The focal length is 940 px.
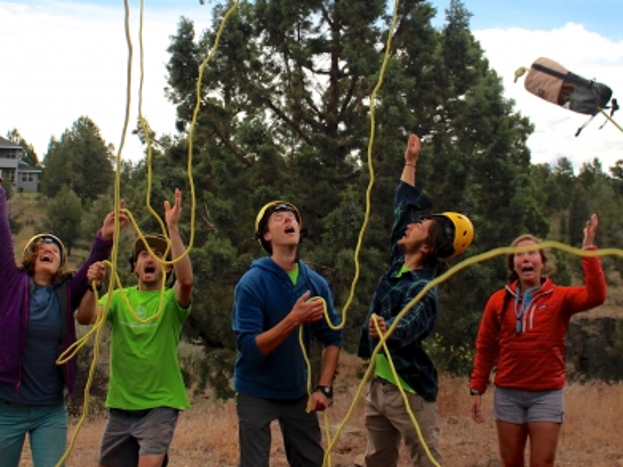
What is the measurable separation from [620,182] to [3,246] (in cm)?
5791

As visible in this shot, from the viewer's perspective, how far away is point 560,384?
5006mm

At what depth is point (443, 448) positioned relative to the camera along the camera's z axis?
28.3 feet

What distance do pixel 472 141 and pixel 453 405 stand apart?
185 inches

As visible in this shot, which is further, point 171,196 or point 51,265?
point 171,196

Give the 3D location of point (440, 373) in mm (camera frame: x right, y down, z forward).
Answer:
(1863, 2026, 13882)

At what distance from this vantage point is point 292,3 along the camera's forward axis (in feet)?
44.4

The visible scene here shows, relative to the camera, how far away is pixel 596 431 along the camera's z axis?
9651 millimetres

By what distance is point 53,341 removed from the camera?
4.81 m

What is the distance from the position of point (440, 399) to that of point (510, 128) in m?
5.04

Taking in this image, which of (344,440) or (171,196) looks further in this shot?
(171,196)

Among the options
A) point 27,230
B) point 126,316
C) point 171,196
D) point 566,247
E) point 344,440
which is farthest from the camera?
point 27,230

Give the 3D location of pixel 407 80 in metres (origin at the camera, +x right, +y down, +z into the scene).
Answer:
(1.33, -2.14, 13.17)

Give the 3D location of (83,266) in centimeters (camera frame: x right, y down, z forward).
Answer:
(-120, 18, 493)

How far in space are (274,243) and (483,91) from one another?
1000 cm

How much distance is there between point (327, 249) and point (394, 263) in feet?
25.5

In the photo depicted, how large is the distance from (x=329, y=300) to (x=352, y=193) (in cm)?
809

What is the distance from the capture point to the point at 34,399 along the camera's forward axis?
184 inches

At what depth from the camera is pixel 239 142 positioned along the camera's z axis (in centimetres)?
1342

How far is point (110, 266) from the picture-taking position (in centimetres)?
470

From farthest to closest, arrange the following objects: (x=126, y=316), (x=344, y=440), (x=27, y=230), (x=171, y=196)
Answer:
(x=27, y=230) > (x=171, y=196) > (x=344, y=440) > (x=126, y=316)

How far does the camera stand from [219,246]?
1315 cm

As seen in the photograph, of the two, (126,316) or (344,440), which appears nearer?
(126,316)
